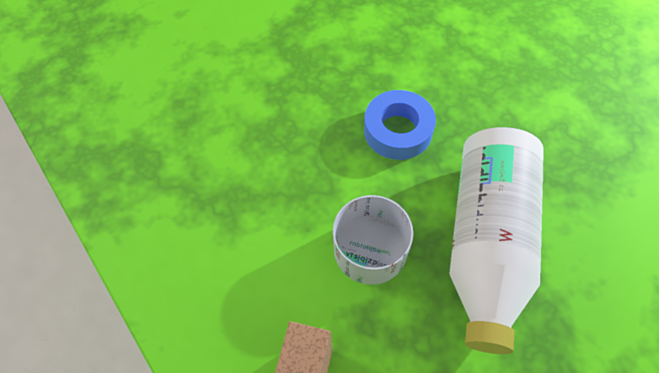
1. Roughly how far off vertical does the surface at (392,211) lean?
around 0°
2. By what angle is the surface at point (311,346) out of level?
around 0°
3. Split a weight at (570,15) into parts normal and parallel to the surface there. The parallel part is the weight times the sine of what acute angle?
around 0°
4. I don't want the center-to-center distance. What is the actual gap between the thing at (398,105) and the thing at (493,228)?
around 0.029 m
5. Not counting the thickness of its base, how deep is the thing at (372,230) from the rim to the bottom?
around 0.033 m
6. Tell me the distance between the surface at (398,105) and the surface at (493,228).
around 0.150 m
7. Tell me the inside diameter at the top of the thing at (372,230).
around 0.055 m
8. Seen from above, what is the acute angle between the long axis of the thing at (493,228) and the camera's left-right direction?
around 78°
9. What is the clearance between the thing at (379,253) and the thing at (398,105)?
around 0.056 m
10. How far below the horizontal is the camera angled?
around 62°
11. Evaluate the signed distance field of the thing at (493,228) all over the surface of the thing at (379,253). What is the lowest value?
around 0.029 m
